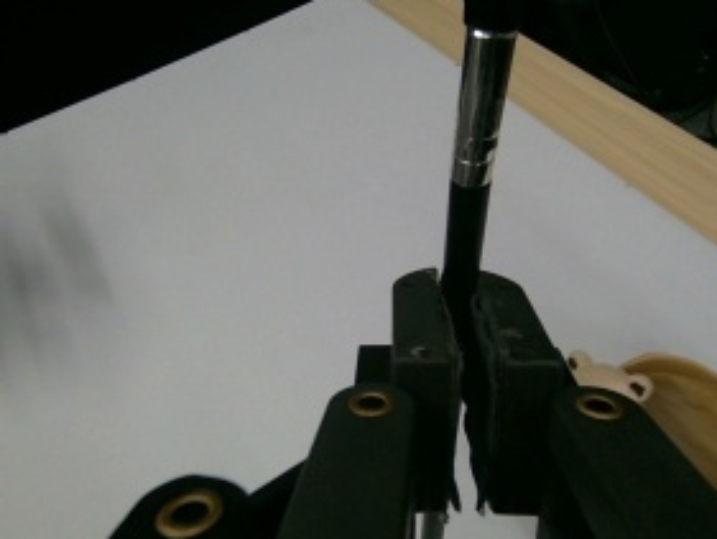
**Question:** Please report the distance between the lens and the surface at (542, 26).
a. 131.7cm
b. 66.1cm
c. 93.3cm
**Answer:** a. 131.7cm

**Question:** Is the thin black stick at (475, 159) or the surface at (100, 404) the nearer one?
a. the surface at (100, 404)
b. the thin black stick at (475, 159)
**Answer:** b. the thin black stick at (475, 159)

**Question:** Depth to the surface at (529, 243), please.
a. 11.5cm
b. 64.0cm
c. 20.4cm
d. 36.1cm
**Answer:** d. 36.1cm

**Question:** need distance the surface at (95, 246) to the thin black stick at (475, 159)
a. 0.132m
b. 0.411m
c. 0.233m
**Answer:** b. 0.411m

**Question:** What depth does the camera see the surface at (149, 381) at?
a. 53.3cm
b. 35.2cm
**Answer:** b. 35.2cm

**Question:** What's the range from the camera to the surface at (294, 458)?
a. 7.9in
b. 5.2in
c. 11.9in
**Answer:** c. 11.9in

